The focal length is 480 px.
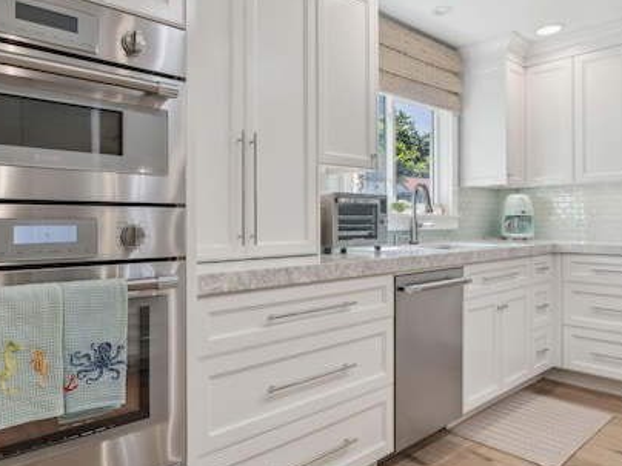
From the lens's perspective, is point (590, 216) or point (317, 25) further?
point (590, 216)

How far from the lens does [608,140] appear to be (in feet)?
12.0

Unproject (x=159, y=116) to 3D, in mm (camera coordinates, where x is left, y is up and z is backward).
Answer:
(395, 303, -1199)

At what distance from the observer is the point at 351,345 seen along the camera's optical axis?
75.0 inches

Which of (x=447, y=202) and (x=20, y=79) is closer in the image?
(x=20, y=79)

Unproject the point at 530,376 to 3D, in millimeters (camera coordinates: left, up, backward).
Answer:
(-1362, -906, -3222)

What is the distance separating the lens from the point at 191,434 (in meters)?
1.29

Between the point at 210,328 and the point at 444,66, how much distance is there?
295 cm

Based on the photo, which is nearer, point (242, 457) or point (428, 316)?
point (242, 457)

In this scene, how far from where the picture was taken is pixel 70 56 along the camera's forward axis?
3.41ft

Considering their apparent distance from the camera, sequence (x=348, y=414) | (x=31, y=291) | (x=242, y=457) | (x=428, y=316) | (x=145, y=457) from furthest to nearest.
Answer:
(x=428, y=316) → (x=348, y=414) → (x=242, y=457) → (x=145, y=457) → (x=31, y=291)

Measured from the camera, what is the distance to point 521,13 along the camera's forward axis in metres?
3.28

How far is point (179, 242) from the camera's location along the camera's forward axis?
4.07 feet

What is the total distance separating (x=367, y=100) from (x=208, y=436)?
5.61ft

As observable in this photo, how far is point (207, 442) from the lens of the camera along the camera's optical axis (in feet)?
4.57

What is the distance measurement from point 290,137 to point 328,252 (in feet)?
2.15

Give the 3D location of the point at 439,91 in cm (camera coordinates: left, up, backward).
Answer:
(-90, 102, -360)

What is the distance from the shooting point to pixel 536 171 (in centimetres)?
397

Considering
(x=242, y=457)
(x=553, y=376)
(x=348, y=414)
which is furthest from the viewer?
(x=553, y=376)

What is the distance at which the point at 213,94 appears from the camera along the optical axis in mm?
1723

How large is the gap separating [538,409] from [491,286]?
2.79 feet

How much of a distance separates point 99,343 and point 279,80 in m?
1.32

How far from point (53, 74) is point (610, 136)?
375cm
